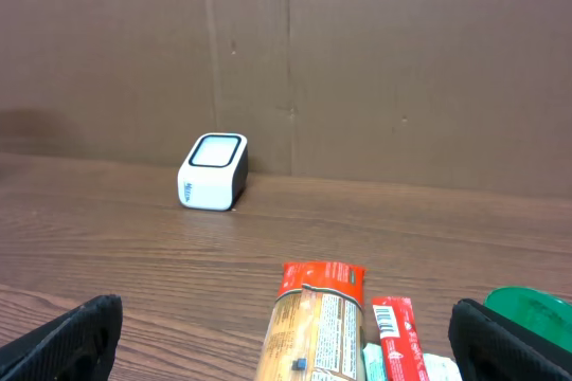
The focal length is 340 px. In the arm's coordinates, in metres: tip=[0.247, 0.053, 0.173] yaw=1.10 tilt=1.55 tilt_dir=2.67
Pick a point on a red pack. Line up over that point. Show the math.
Red pack: at (404, 361)
Where the gripper would land: below the picture
Error right in the picture ≈ 0.080 m
Error up in the picture ≈ 0.094 m
Picture right, in the arm's axes = (cos(yaw), sin(yaw)) = (cos(1.10), sin(1.10)) = (0.454, 0.891)
Picture up, in the arm's axes = (-sin(yaw), cos(yaw)) = (-0.891, 0.454)
Move = error right × picture right + error up × picture up = 0.080 × (0.454, 0.891) + 0.094 × (-0.891, 0.454) = (-0.047, 0.114) m
Target = tip + move = (0.247, 0.053) + (-0.047, 0.114) = (0.200, 0.167) m
Length of the move = √((-0.047)² + 0.114²) = 0.123 m
Lined up already (within 0.02 m)? 0.123 ≥ 0.02, so no
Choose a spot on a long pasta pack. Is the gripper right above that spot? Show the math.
Long pasta pack: at (313, 348)
Where the gripper would land: below the picture
Error right in the picture ≈ 0.016 m
Error up in the picture ≈ 0.109 m
Picture right, in the arm's axes = (cos(yaw), sin(yaw)) = (cos(1.10), sin(1.10)) = (0.454, 0.891)
Picture up, in the arm's axes = (-sin(yaw), cos(yaw)) = (-0.891, 0.454)
Move = error right × picture right + error up × picture up = 0.016 × (0.454, 0.891) + 0.109 × (-0.891, 0.454) = (-0.090, 0.064) m
Target = tip + move = (0.247, 0.053) + (-0.090, 0.064) = (0.157, 0.117) m
Length of the move = √((-0.090)² + 0.064²) = 0.110 m
Lined up (within 0.02 m)? 0.110 ≥ 0.02, so no
